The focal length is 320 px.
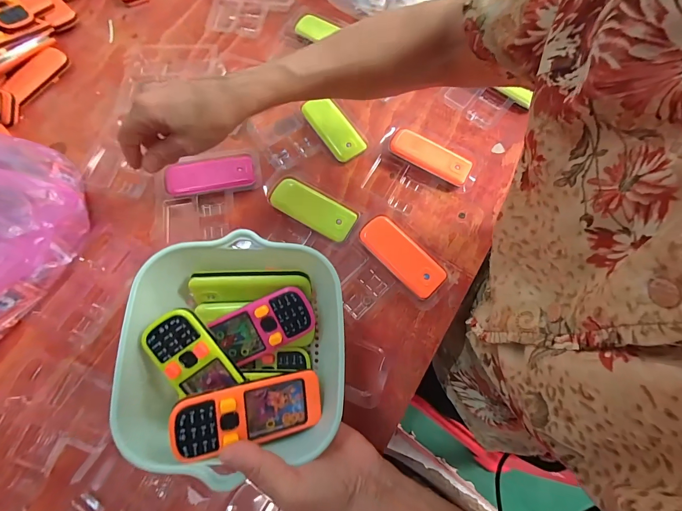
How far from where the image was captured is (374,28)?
259 millimetres

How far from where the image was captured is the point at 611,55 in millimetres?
172

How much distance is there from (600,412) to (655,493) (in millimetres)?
42

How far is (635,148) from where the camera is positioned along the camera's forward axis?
19.0 cm

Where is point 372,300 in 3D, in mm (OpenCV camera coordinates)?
(36, 51, 357)

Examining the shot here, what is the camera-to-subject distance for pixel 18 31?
0.452 metres

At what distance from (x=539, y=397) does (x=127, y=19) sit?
763 mm

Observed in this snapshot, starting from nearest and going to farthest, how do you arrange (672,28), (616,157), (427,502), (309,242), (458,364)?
(672,28), (616,157), (427,502), (309,242), (458,364)

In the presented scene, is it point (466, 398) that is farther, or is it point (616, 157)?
point (466, 398)

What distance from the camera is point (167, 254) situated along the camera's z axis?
254 mm

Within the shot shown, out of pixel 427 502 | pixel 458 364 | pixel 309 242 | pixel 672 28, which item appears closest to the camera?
pixel 672 28

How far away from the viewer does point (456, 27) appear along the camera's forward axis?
26.7cm

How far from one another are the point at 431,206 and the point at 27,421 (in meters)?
0.491

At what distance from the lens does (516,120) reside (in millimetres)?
441

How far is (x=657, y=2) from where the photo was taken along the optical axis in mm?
153

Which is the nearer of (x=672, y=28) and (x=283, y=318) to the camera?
(x=672, y=28)

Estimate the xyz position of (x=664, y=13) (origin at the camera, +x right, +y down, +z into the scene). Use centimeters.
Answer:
(15.4, -11.6, 15.3)

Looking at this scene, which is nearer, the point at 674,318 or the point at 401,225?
the point at 674,318

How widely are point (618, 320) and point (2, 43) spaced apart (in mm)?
758

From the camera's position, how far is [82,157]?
42.5 centimetres

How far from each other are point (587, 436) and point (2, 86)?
75.6 cm

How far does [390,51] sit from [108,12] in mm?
543

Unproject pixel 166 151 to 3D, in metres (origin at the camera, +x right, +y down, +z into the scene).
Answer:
(-0.152, -0.091, 0.279)
